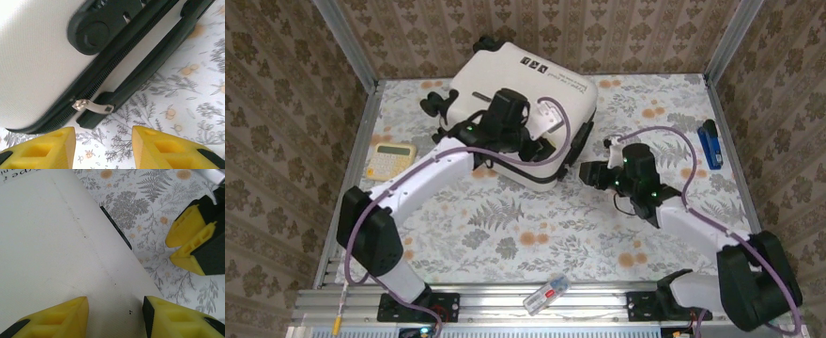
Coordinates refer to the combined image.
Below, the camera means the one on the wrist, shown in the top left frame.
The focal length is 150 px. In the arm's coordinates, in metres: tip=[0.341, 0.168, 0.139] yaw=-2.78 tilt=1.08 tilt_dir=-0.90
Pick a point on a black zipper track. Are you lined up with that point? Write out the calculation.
Black zipper track: at (115, 62)
Where the gripper would land, going straight down: (153, 150)
Gap right in the picture ≈ 0.008 m (measured in the arm's xy plane; from this camera angle, the point appears left of the landing spot)
Gap up in the picture ≈ 0.057 m
Picture right, in the arm's axes = (cos(yaw), sin(yaw)) = (cos(-2.78), sin(-2.78)) = (-0.935, -0.354)
Picture up, in the arm's axes = (-sin(yaw), cos(yaw)) = (0.354, -0.935)
Move = gap right · picture right + gap up · picture up = 0.008 · (-0.935, -0.354) + 0.057 · (0.354, -0.935) = (0.013, -0.056) m
New position = tip + move = (0.341, 0.168) + (0.013, -0.056) = (0.354, 0.112) m
Length of the move = √(0.013² + (-0.056)²) = 0.057 m
Lined up (within 0.02 m)? 0.057 ≥ 0.02, so no
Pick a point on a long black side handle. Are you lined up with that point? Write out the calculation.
Long black side handle: at (162, 56)
Where the gripper would land, going straight down: (153, 150)
Gap right in the picture ≈ 0.043 m
Gap up in the picture ≈ 0.081 m
Picture right, in the arm's axes = (cos(yaw), sin(yaw)) = (cos(-2.78), sin(-2.78)) = (-0.935, -0.354)
Picture up, in the arm's axes = (-sin(yaw), cos(yaw)) = (0.354, -0.935)
Move = gap right · picture right + gap up · picture up = 0.043 · (-0.935, -0.354) + 0.081 · (0.354, -0.935) = (-0.012, -0.091) m
New position = tip + move = (0.341, 0.168) + (-0.012, -0.091) = (0.329, 0.077) m
Length of the move = √((-0.012)² + (-0.091)²) = 0.092 m
Lined up (within 0.02 m)? 0.092 ≥ 0.02, so no
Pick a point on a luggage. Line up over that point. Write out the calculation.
Luggage: at (27, 60)
Where the gripper would land, going straight down: (153, 150)
Gap right in the picture ≈ -0.031 m
Gap up in the picture ≈ 0.042 m
Picture right, in the arm's axes = (cos(yaw), sin(yaw)) = (cos(-2.78), sin(-2.78)) = (-0.935, -0.354)
Picture up, in the arm's axes = (-sin(yaw), cos(yaw)) = (0.354, -0.935)
Move = gap right · picture right + gap up · picture up = -0.031 · (-0.935, -0.354) + 0.042 · (0.354, -0.935) = (0.044, -0.028) m
New position = tip + move = (0.341, 0.168) + (0.044, -0.028) = (0.385, 0.140) m
Length of the move = √(0.044² + (-0.028)²) = 0.052 m
Lined up already (within 0.02 m)? 0.052 ≥ 0.02, so no
